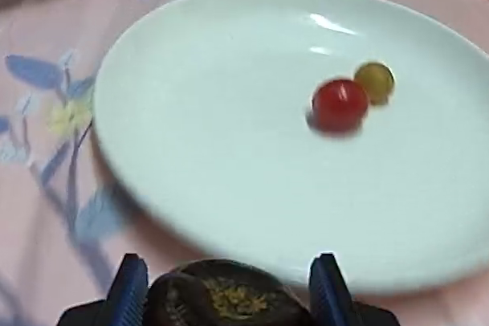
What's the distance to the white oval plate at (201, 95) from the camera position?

~29.6 cm

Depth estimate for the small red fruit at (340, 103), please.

~26.6 cm

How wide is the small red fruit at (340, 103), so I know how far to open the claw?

~3.3 cm

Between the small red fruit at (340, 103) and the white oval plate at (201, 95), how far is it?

~8.3 cm

